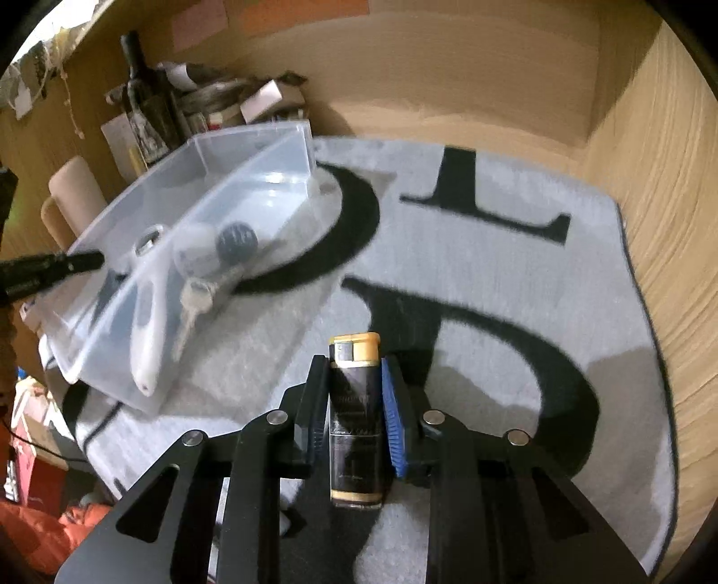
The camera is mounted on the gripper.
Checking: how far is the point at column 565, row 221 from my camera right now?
8.1 inches
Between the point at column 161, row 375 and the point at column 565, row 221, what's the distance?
14.2 inches
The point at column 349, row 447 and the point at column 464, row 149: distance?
13.5 inches
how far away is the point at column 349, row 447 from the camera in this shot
4.1 inches
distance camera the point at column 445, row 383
5.4 inches
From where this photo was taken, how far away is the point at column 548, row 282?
6.7 inches
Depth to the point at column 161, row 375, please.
5.5 inches
